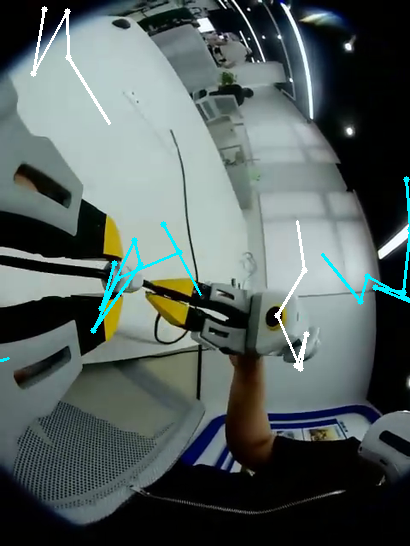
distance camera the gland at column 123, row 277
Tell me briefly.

11.4 centimeters, roughly.

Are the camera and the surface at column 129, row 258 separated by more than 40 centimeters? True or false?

False.

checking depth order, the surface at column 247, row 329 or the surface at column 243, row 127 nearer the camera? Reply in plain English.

The surface at column 247, row 329, by the look of it.

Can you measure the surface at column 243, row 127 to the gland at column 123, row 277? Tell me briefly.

Approximately 452.2 centimeters.

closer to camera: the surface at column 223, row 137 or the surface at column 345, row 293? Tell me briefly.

the surface at column 345, row 293

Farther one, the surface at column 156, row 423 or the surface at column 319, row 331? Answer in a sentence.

It's the surface at column 319, row 331.

